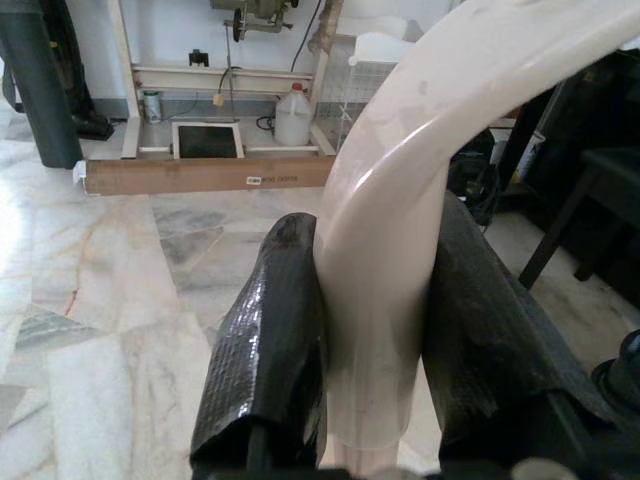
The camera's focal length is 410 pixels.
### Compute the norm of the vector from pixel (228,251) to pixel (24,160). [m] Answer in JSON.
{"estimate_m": 0.805}

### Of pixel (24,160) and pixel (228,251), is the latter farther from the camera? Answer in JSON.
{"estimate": false}

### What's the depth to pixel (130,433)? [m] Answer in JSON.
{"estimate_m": 0.729}

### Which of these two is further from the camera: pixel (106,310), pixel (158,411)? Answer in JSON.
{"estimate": "pixel (106,310)"}

